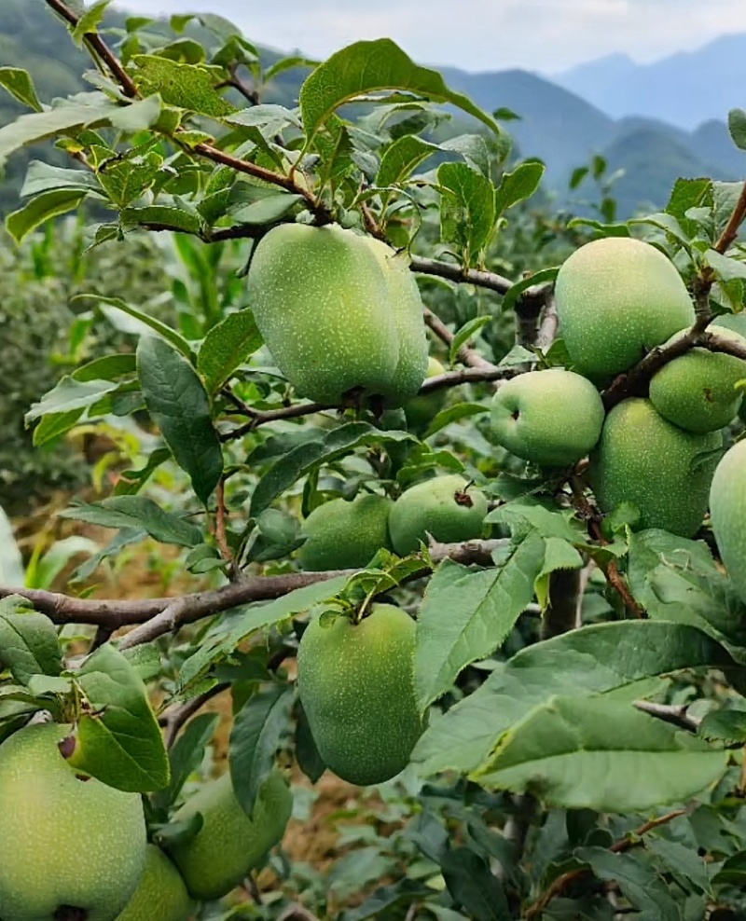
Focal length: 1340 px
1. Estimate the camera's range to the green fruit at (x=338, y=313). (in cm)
roughly 61 cm
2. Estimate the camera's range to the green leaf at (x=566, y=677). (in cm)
roughly 46 cm
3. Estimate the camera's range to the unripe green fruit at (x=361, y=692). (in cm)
roughly 62 cm
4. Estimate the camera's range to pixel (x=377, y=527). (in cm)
roughly 74 cm
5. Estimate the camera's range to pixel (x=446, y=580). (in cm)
roughly 52 cm
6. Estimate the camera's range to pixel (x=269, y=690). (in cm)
roughly 75 cm
